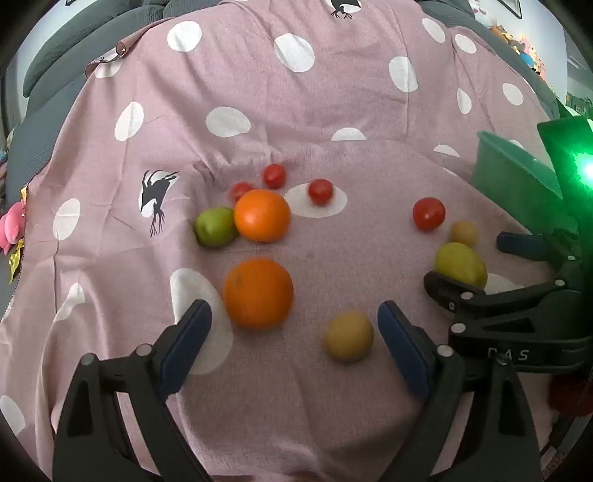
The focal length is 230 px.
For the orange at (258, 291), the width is 3.9 cm.
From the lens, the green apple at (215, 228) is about 16.8 cm away.
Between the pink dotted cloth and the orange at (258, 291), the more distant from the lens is the pink dotted cloth.
